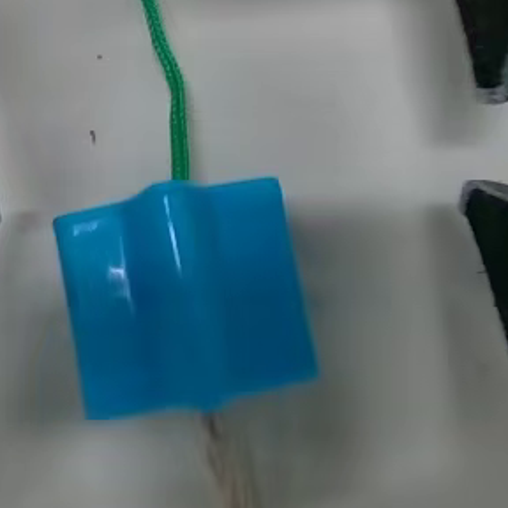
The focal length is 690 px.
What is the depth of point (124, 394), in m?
0.095
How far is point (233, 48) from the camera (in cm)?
13.0
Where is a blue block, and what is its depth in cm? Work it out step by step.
Position in the image: (184, 290)
Opposite edges: (160, 184), (206, 410)
Size in pixels = sqrt((206 - 160)^2 + (410 - 184)^2) = 231 px
Physical size: about 3.1 cm
Distance from the camera = focal length * physical size / size in pixels = 690 * 3.1 / 231 = 9.3 cm
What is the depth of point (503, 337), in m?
0.113
